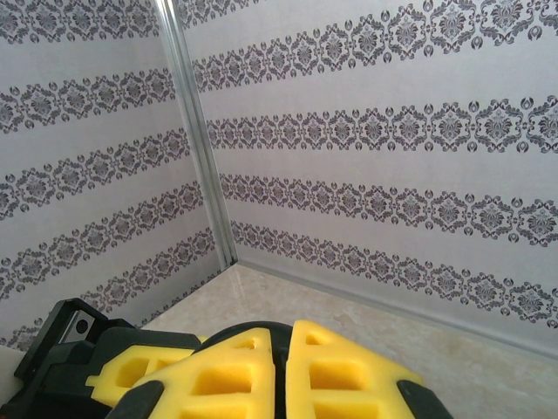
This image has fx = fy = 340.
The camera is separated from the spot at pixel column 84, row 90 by 25.7 in.
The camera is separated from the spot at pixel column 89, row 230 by 27.4 in.
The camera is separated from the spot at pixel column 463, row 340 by 22.0 in.
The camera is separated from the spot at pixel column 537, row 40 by 15.7 in.
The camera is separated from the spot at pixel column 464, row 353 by 21.0 in.
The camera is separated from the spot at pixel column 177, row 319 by 29.1 in.
